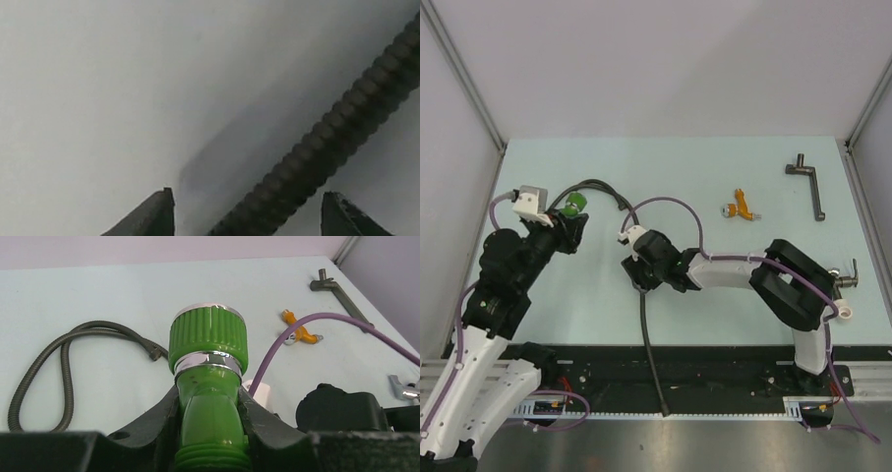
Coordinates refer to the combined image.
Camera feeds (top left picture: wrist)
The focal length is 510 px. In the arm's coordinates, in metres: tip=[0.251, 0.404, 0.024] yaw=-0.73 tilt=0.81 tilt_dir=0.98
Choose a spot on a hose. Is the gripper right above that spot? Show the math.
Hose: at (391, 76)
Going straight down, the gripper lands at: (247, 203)
Gap right in the picture ≈ 0.039 m
Gap up in the picture ≈ 0.035 m
Picture right, in the arm's axes = (cos(yaw), sin(yaw)) = (cos(-0.73), sin(-0.73)) = (0.745, -0.667)
Picture up, in the arm's axes = (-sin(yaw), cos(yaw)) = (0.667, 0.745)
Move = gap right × picture right + gap up × picture up = 0.039 × (0.745, -0.667) + 0.035 × (0.667, 0.745) = (0.052, 0.000) m
Goal = tip + move = (0.251, 0.404) + (0.052, 0.000) = (0.303, 0.404) m
Distance to move = √(0.052² + 0.000²) = 0.052 m
Lined up (within 0.02 m)? 0.052 ≥ 0.02, so no
